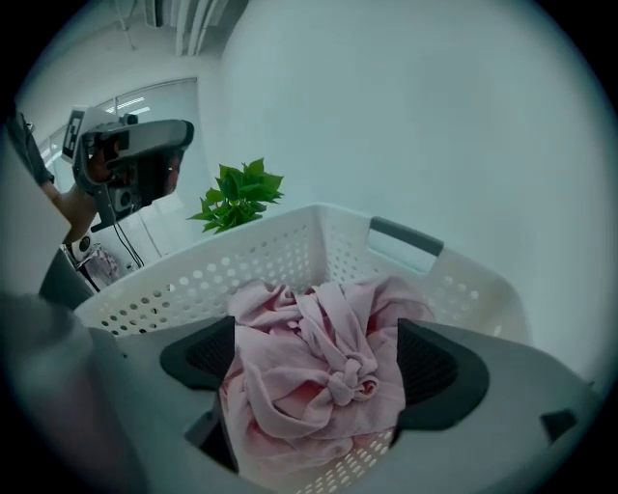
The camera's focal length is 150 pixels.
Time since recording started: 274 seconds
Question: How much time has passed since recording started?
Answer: 274 seconds

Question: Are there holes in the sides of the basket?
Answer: Yes, there are.

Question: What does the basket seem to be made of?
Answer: It seems to be made of plastic.

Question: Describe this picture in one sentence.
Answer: A gripper with black pads is held over a white laundry basket with a bundled pink cloth in it, with a green plant and a pale wall behind.

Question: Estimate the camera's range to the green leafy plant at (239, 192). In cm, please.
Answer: 36.8

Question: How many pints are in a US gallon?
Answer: There are 8 pints in a US gallon.

